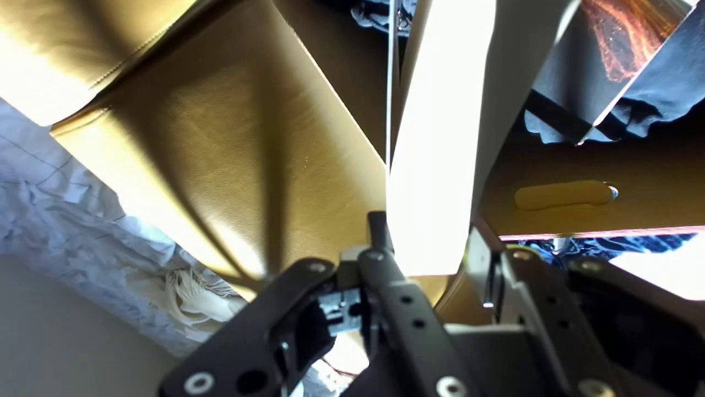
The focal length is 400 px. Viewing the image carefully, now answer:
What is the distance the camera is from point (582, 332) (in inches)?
3.42

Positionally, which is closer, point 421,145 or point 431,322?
point 431,322

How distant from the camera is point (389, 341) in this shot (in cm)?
8.9

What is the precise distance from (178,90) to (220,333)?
37.9 centimetres

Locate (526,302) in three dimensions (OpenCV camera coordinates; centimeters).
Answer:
(4.2, 2.5, 9.9)

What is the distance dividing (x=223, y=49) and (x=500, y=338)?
0.42 m

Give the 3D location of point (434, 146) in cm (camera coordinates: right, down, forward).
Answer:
(2.7, -1.8, 13.9)

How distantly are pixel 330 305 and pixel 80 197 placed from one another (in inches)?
37.70

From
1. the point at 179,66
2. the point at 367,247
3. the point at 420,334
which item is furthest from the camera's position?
the point at 179,66

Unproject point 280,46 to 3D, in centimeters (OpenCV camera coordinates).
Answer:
(-8.2, -17.0, 44.7)

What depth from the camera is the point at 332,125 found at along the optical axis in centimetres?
50.2

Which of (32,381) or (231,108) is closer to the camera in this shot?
(231,108)

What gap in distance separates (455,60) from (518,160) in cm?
42.5

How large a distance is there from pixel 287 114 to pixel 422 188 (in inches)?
13.90

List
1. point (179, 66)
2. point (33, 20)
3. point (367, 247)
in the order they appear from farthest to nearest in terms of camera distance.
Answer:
point (179, 66), point (33, 20), point (367, 247)

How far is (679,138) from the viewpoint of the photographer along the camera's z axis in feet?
1.37

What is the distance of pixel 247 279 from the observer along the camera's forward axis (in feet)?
1.78

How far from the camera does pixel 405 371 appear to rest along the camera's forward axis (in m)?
0.08

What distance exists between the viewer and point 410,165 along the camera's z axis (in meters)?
0.14

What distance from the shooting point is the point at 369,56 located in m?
0.48

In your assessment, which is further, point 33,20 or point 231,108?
point 231,108

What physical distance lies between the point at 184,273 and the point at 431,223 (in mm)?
1131

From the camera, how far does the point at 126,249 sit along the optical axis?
124.1 cm
